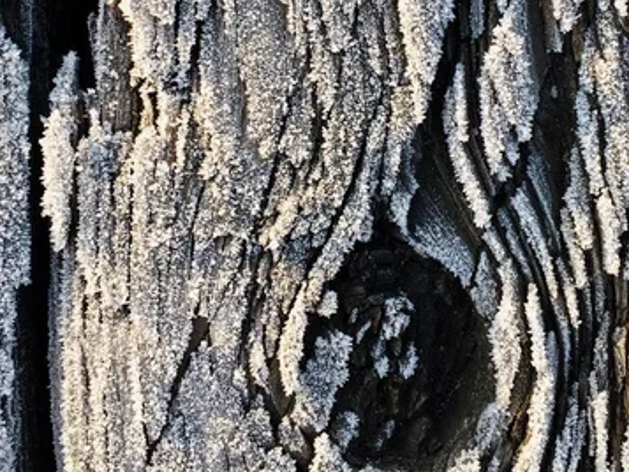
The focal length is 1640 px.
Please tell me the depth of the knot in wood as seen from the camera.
22.2 cm
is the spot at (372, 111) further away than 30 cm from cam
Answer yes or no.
No
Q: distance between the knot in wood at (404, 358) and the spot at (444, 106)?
3.5 cm
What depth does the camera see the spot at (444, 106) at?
22.2 cm
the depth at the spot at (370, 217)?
22.0 cm
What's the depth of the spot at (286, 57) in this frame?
22.0 cm
